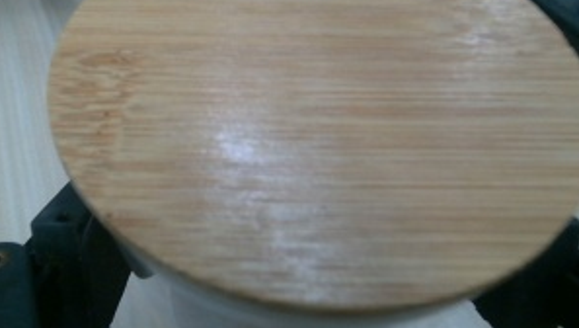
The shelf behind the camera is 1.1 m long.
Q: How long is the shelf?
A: 1.1 m
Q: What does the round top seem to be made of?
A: Bamboo or light wood
Q: how much further back is the surface at (531,303) compared to the surface at (359,108)
In cm, please. Leave out the unit.
A: 2.2
Q: I'd like the distance from the camera to the round bamboo lid at pixel (320,104). In cm, please. Leave out the unit.
A: 4.7
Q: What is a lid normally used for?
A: It is used to cover a container and keep its contents protected.
Q: How far away does the surface at (578,268) sit from the point where this was shot? In cm, please. Leave out the unit.
A: 6.8
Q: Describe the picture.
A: A close-up view shows a round, light-brown wood-grain lid on a pale container, with black gripper parts on both sides.
